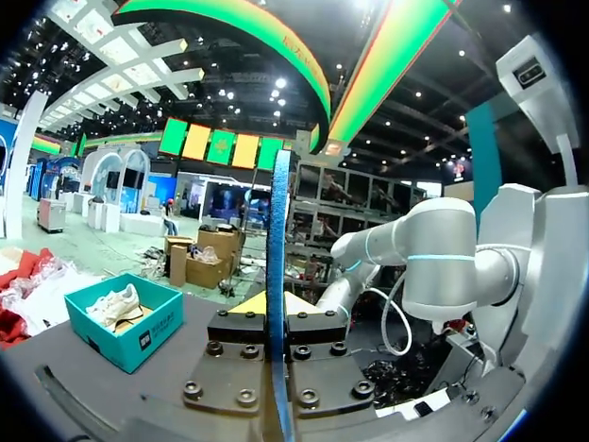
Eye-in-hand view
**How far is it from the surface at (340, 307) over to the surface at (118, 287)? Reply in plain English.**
83 centimeters

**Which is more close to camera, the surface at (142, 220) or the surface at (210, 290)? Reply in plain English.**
That's the surface at (210, 290).

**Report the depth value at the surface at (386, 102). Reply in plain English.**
Roughly 476 centimeters from the viewpoint.

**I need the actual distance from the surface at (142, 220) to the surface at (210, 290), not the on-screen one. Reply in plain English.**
326 centimeters or so.

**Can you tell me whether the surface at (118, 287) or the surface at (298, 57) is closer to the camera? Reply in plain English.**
I'd say the surface at (118, 287).

